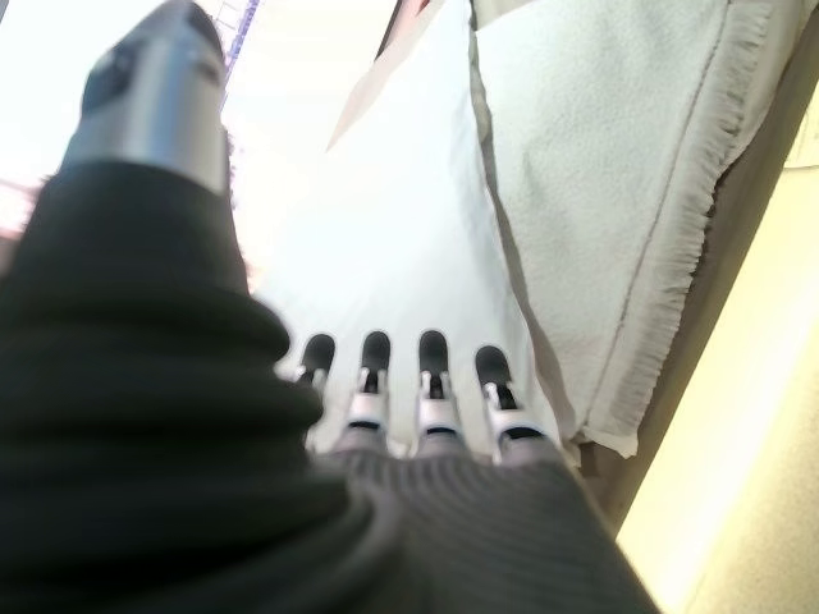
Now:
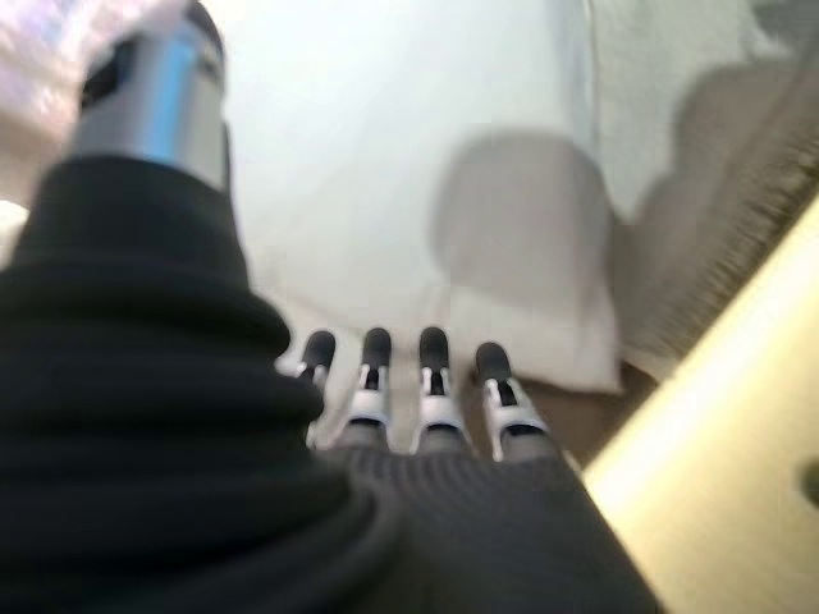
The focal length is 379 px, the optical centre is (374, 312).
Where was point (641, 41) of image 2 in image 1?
[539, 213]
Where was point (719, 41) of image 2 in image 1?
[595, 201]
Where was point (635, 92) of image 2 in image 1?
[542, 247]
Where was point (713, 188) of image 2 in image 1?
[617, 302]
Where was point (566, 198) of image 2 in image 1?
[500, 330]
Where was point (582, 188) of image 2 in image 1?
[510, 322]
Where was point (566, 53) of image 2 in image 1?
[482, 237]
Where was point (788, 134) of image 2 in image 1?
[666, 254]
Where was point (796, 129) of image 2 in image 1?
[671, 249]
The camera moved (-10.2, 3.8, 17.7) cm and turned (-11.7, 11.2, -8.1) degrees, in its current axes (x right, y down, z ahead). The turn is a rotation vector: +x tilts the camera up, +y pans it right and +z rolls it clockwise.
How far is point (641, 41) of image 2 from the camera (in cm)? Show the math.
Match in image 1: (539, 213)
Lens distortion: small
Without the rotation = (539, 213) rotated by (11.7, -11.2, 8.1) degrees = (482, 155)
Shift in x = 482 - 641 = -159 px
Pixels from centre = 482 - 374 = 108 px
Depth = (focal length × move right - pixels from centre × move ahead) / shift = (379 × (-10.2) - 108 × 17.7) / (-159) = (-3865.8 - 1911.6) / (-159) = -5777.4 / (-159) = 36.3 cm
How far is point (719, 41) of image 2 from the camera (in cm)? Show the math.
Match in image 1: (595, 201)
Lens distortion: too large to triangulate
Depth by eye ≈ 34.1 cm
